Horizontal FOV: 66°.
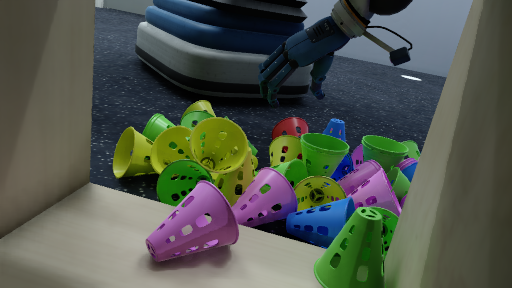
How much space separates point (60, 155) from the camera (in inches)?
17.59

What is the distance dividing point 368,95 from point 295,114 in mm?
577

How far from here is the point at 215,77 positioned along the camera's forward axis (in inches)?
40.09

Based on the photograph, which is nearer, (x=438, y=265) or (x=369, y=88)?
(x=438, y=265)

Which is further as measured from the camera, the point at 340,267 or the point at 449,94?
the point at 340,267

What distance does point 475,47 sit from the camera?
1.052 feet

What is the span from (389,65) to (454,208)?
8.704 feet

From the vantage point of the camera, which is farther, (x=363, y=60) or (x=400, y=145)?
(x=363, y=60)

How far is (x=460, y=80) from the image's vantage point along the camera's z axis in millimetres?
339

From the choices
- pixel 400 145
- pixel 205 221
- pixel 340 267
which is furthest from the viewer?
pixel 400 145

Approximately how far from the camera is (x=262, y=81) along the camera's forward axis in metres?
0.67

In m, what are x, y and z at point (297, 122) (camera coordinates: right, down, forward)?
(0.081, -0.042, 0.780)

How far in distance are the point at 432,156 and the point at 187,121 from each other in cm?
45.2

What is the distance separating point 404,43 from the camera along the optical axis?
268.4cm

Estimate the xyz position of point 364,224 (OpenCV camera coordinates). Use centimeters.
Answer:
(10.6, 7.8, 38.8)

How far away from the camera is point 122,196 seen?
0.50m

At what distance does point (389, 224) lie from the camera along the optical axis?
0.52 metres

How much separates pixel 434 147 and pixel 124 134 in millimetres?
436

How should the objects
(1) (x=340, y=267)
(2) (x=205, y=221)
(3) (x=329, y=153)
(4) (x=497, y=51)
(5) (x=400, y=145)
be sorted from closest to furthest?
(4) (x=497, y=51), (1) (x=340, y=267), (2) (x=205, y=221), (3) (x=329, y=153), (5) (x=400, y=145)

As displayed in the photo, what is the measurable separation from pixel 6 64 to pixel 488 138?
0.38 metres

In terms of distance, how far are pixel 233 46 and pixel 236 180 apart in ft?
1.87

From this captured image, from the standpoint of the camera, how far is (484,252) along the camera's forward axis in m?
0.22

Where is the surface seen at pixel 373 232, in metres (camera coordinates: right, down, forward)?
(0.114, 0.086, 0.387)
